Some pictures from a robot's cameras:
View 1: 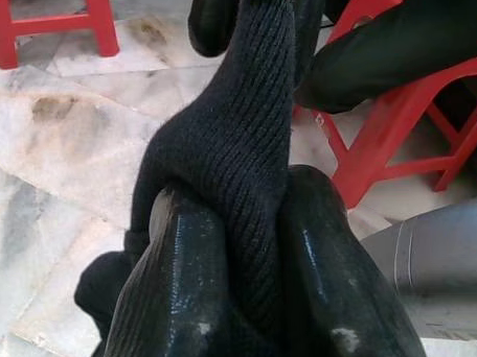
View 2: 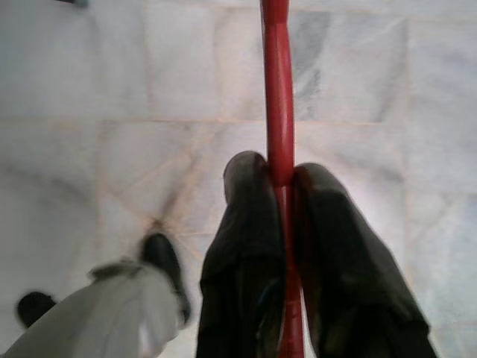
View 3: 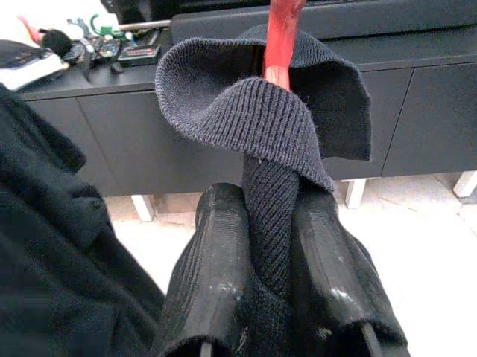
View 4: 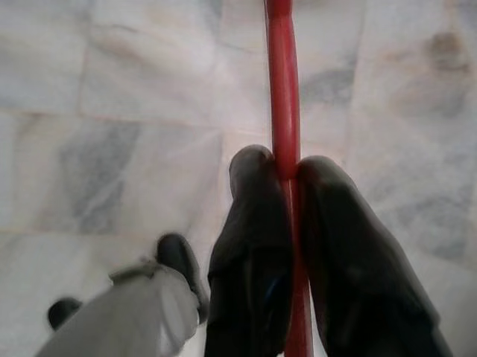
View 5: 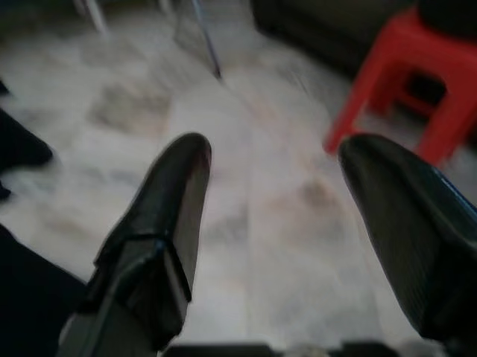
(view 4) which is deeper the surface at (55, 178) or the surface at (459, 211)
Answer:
It would be the surface at (459, 211).
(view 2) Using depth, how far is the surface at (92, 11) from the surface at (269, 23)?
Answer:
Estimated: 69.9 centimeters.
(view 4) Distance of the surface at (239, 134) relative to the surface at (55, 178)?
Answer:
My estimate is 39.3 centimeters.
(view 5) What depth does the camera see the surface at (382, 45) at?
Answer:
83.8 centimeters, roughly.
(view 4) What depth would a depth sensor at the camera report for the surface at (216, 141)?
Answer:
About 64.8 centimeters from the camera.
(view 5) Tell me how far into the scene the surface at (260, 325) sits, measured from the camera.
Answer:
Roughly 70.5 centimeters.
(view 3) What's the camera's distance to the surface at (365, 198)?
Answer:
Roughly 107.1 centimeters from the viewpoint.
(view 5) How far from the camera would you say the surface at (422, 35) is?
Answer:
Around 78.7 centimeters.
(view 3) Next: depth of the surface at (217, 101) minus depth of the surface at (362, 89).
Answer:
About -3.6 centimeters.
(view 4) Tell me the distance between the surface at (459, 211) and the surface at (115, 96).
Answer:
~83.0 centimeters
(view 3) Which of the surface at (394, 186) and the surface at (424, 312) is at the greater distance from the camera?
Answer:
That's the surface at (394, 186).
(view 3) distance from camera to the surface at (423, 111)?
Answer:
Somewhere near 70.5 centimeters.
